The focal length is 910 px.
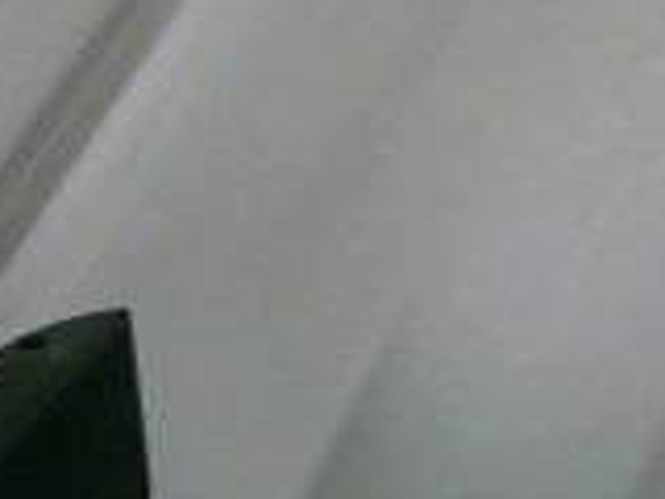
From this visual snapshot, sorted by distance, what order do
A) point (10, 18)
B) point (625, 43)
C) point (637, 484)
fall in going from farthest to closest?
point (10, 18), point (625, 43), point (637, 484)

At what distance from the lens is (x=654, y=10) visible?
14.9 cm

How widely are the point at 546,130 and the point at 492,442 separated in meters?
0.051

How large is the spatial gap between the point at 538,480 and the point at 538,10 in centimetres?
8.0

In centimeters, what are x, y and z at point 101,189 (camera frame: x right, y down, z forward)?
(-3.8, -1.0, 15.9)

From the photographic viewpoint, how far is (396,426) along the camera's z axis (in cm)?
13.1

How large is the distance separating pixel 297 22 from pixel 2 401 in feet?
0.334

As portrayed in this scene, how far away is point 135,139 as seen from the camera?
16.1cm

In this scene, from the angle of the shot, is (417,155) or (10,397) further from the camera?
(417,155)

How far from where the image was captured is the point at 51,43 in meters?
0.174

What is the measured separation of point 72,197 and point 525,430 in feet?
0.280

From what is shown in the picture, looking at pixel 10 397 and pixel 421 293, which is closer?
pixel 10 397

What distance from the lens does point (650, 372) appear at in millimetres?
126

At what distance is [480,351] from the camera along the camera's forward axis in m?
0.133

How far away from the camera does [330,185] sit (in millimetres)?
149

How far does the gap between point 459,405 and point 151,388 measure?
1.88 inches

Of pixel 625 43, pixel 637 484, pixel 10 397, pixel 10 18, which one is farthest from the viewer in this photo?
pixel 10 18

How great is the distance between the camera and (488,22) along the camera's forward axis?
155 mm

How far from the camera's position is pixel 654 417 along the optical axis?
0.123 meters

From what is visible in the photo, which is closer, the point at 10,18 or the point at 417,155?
the point at 417,155

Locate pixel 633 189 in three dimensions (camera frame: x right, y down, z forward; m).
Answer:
(0.047, -0.009, 0.137)

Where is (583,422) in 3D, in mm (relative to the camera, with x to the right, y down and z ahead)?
(36, 25, 125)
